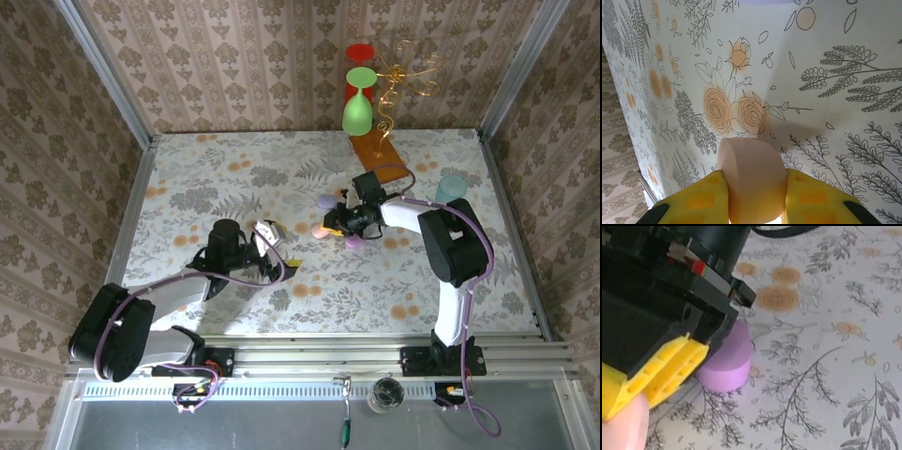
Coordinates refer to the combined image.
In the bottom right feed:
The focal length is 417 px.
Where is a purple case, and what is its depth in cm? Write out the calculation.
Pixel: (727, 358)
Opposite edges: (709, 391), (750, 339)
Apparent span = √((750 - 709)² + (391 - 339)²) = 66 px
Physical span ≈ 4.6 cm
Distance from the camera = focal length × physical span / apparent span = 417 × 4.6 / 66 = 29.1 cm
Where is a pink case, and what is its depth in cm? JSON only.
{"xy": [607, 437], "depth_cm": 22.4}
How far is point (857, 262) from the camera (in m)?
0.413
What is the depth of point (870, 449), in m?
0.257
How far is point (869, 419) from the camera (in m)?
0.274
